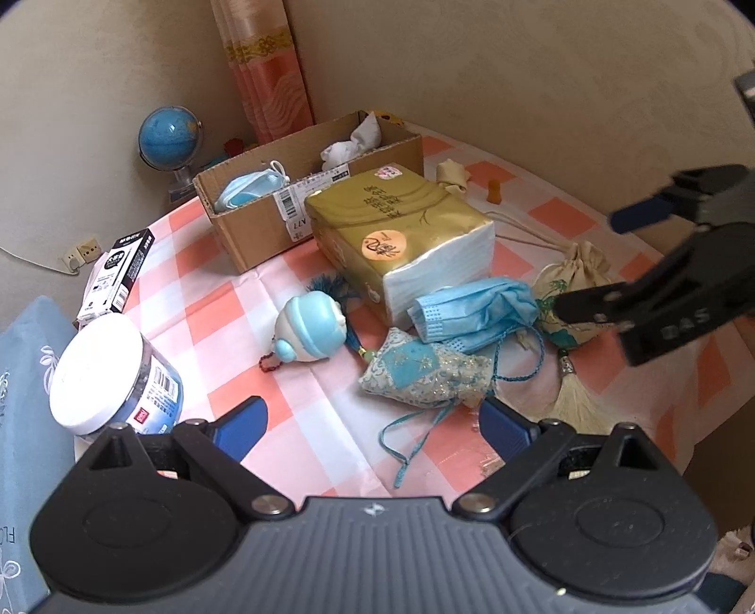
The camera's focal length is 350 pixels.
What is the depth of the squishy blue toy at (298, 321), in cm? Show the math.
Actual span: about 4.4 cm
Edges: (293, 296), (307, 362)
Span in pixels = sqrt((307 - 293)^2 + (362 - 296)^2) = 67 px
Distance = focal length * actual span / span in pixels = 350 * 4.4 / 67 = 23.0 cm
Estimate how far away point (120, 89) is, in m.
0.743
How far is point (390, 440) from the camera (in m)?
0.202
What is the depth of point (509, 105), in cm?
34.8
